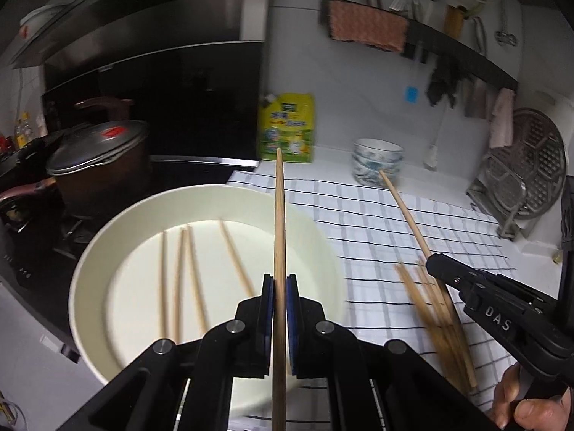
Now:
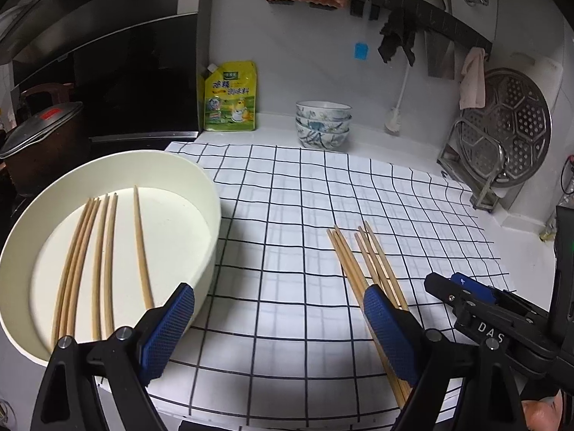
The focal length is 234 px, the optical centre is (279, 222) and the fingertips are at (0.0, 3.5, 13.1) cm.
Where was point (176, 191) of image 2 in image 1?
[262, 227]
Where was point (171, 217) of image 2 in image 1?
[267, 253]
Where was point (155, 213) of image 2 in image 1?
[250, 249]
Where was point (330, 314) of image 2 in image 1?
[405, 334]
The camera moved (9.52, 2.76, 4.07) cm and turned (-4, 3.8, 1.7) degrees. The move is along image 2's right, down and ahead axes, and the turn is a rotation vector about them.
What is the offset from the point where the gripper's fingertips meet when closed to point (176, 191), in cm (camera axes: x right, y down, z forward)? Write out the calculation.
Same point in image 1: (262, 227)
Lens distortion: too large to triangulate
Depth by eye ≈ 29.0 cm
Right of the camera ≈ -13.8 cm
Down from the camera ≈ -4.2 cm
From the fingertips = (right, down, depth) − fingertips = (-13.8, -4.2, 29.0) − (0.0, 3.5, 13.1) = (-13.8, -7.7, 15.9) cm
Between the fingers? no
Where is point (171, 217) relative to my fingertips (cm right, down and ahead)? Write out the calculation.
Same point in image 1: (267, 253)
Lens distortion: too large to triangulate
Depth by eye ≈ 26.3 cm
Right of the camera ≈ -13.2 cm
Down from the camera ≈ -0.6 cm
From the fingertips = (right, down, depth) − fingertips = (-13.2, -0.6, 26.3) − (0.0, 3.5, 13.1) = (-13.2, -4.1, 13.2) cm
Between the fingers? no
